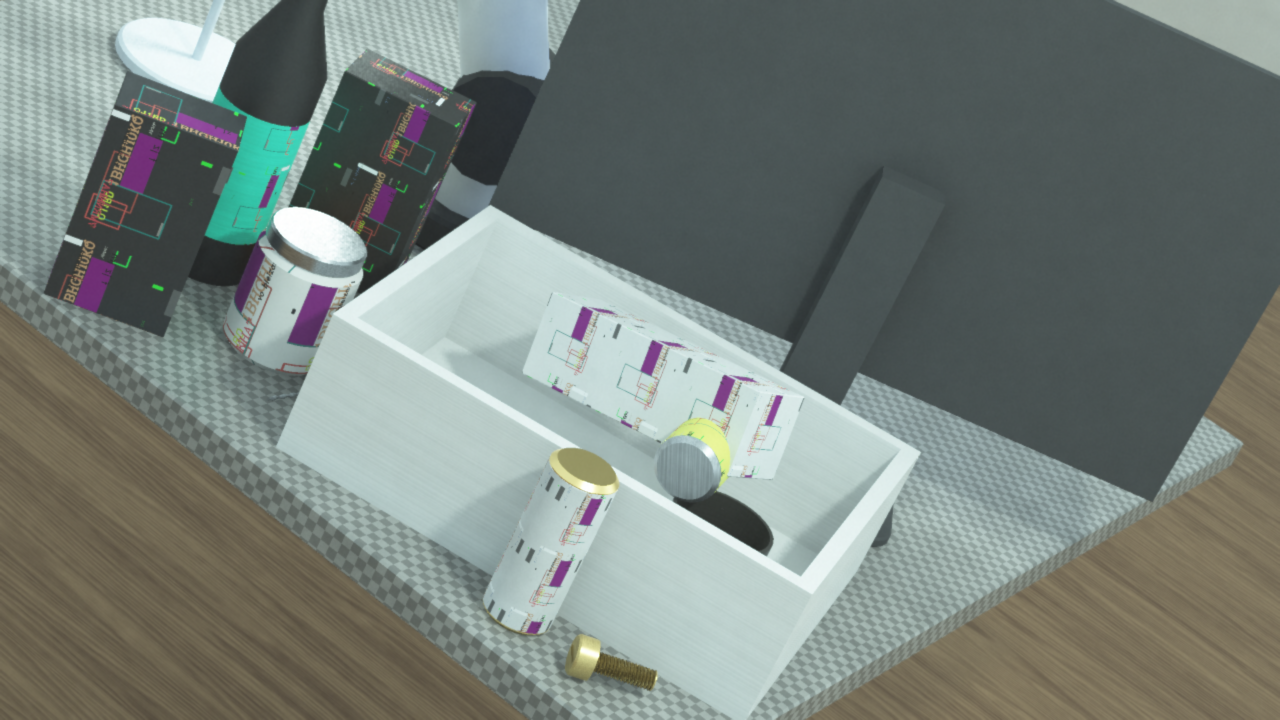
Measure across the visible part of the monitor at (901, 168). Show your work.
Actual span ≈ 60.3 cm
Opposite edges: (571, 21), (1254, 326)
Apparent span = √((1254 - 571)² + (326 - 21)²) = 748 px
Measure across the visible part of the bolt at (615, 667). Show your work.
Actual span ≈ 6.7 cm
Opposite edges: (568, 652), (655, 681)
Apparent span = √((655 - 568)² + (681 - 652)²) = 92 px
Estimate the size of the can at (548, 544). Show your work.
Actual span ≈ 14.1 cm
Opposite edges: (507, 629), (593, 453)
Apparent span = √((593 - 507)² + (629 - 453)²) = 196 px
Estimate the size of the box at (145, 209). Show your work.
Actual span ≈ 18.0 cm
Opposite edges: (105, 315), (189, 94)
Apparent span = √((189 - 105)² + (315 - 94)²) = 236 px
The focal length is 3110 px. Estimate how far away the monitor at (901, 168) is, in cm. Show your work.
Depth = focal length · actual span / apparent span = 3110 · 60.3 / 748 = 250.7 cm
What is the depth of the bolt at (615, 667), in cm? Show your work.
Depth = focal length · actual span / apparent span = 3110 · 6.7 / 92 = 226.5 cm
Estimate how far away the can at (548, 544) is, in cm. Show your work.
Depth = focal length · actual span / apparent span = 3110 · 14.1 / 196 = 223.7 cm
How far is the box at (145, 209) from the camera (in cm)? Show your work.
Depth = focal length · actual span / apparent span = 3110 · 18.0 / 236 = 237.2 cm
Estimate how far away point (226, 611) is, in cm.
330.8
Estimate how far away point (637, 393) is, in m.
2.346
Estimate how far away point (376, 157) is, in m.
2.507
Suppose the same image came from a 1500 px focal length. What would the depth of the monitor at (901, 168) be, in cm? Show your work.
Depth = focal length · actual span / apparent span = 1500 · 60.3 / 748 = 120.9 cm
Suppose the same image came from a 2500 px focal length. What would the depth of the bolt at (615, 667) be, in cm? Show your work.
Depth = focal length · actual span / apparent span = 2500 · 6.7 / 92 = 182.1 cm
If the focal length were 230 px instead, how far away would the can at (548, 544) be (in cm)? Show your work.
Depth = focal length · actual span / apparent span = 230 · 14.1 / 196 = 16.5 cm
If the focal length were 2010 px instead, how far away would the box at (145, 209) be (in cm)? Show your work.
Depth = focal length · actual span / apparent span = 2010 · 18.0 / 236 = 153.3 cm
